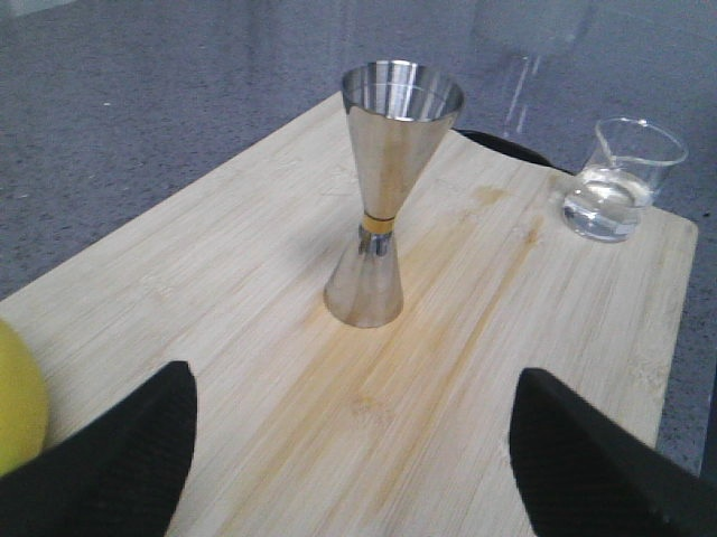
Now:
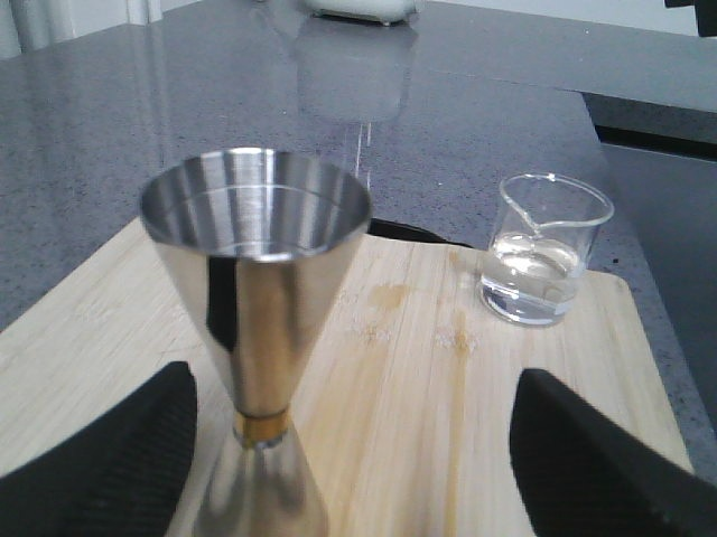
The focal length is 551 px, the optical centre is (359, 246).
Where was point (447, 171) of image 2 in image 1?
[582, 111]
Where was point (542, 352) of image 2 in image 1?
[594, 258]
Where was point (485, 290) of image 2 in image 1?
[567, 206]
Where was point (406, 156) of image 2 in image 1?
[549, 91]
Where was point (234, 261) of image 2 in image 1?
[377, 116]
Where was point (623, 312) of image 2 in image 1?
[681, 248]
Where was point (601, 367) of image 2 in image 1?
[637, 278]
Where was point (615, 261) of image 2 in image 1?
[706, 215]
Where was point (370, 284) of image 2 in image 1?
[476, 183]
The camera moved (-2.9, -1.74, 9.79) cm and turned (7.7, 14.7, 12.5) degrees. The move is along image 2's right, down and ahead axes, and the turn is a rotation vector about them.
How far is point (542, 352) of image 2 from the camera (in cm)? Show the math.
Match in image 1: (594, 258)
Lens distortion: small
With the camera's turn undone = (594, 258) rotated by (-7.7, -14.7, -12.5) degrees = (447, 296)
Disparity in x = 447 − 542 = -95 px
Pixels from centre = 447 − 359 = 88 px
Depth = (focal length × move right − pixels from centre × move ahead) ÷ disparity = (551 × (-2.9) − 88 × 9.79) ÷ (-95) = (-1597.9 − 861.52) ÷ (-95) = -2459.42 ÷ (-95) = 25.9 cm
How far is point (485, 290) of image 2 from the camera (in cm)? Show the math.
Match in image 1: (567, 206)
Lens distortion: small
With the camera's turn undone = (567, 206) rotated by (-7.7, -14.7, -12.5) degrees = (412, 254)
Disparity in x = 412 − 485 = -73 px
Pixels from centre = 412 − 359 = 53 px
Depth = (focal length × move right − pixels from centre × move ahead) ÷ disparity = (551 × (-2.9) − 53 × 9.79) ÷ (-73) = (-1597.9 − 518.87) ÷ (-73) = -2116.77 ÷ (-73) = 29.0 cm
